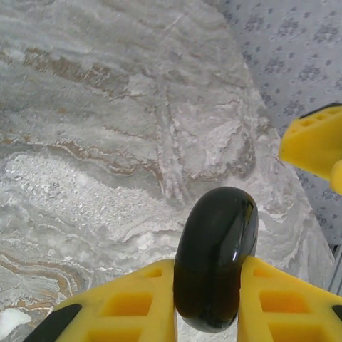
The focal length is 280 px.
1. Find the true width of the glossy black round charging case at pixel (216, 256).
2.0 centimeters
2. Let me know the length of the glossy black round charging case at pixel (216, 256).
4.5 centimeters
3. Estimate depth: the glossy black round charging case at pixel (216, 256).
7.7 centimeters
